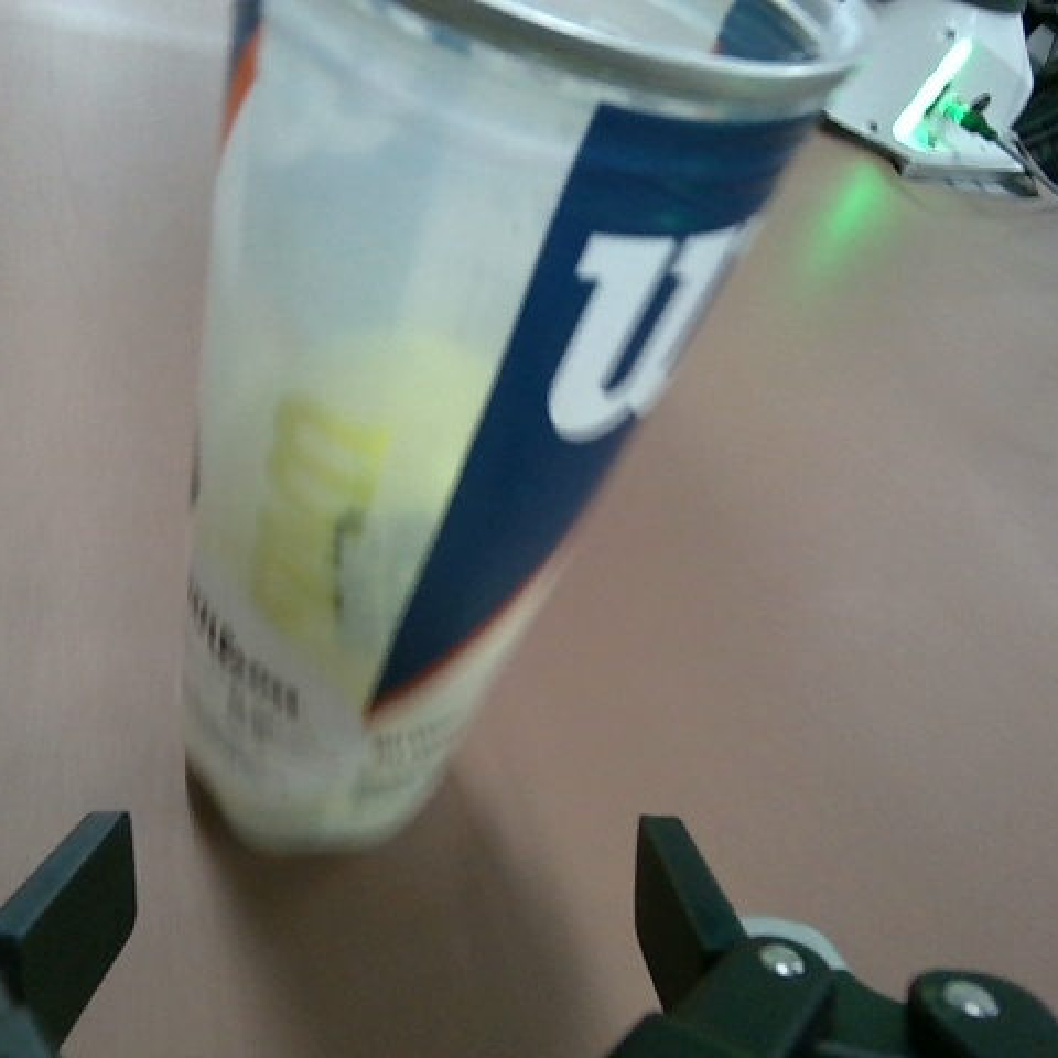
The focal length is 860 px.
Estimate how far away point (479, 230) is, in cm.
9.7
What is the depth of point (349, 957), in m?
0.215
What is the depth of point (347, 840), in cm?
22.5
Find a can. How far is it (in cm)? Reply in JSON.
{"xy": [488, 203], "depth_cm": 9.5}
